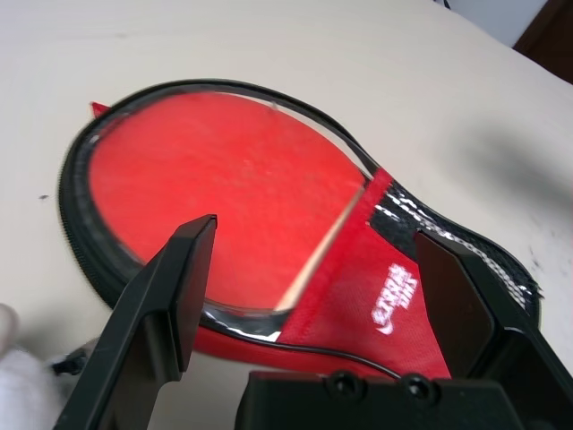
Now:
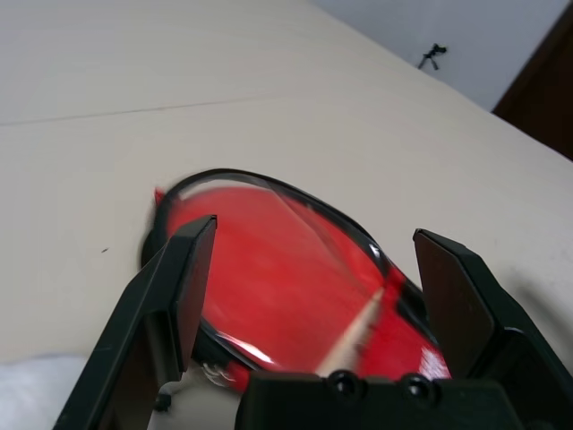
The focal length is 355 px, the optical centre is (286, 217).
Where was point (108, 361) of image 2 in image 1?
on the gripper
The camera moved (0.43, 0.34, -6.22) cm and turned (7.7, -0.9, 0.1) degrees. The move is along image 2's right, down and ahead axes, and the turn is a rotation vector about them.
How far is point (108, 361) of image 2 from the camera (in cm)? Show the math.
Match in image 1: it moves with the camera, so can't triangulate
Depth by eye ≈ 6.5 cm
